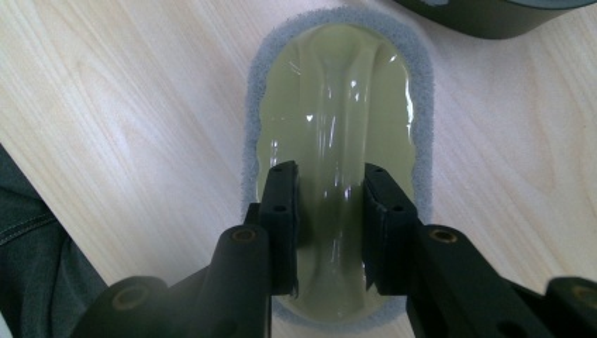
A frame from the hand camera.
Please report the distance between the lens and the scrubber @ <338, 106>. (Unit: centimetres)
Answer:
9.2 cm
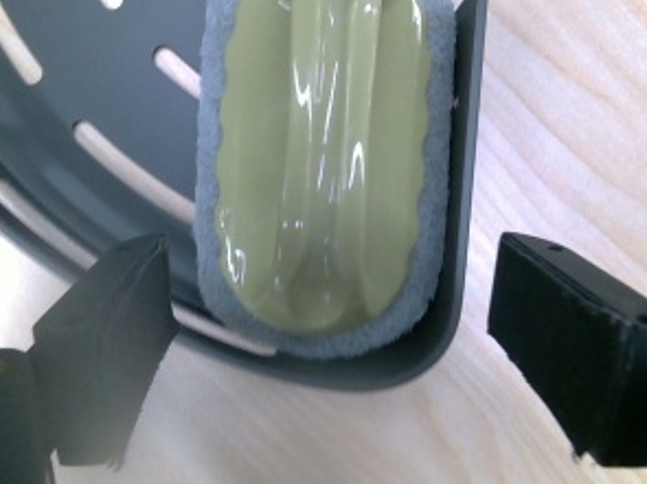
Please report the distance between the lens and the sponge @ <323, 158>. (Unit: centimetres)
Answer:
13.1 cm
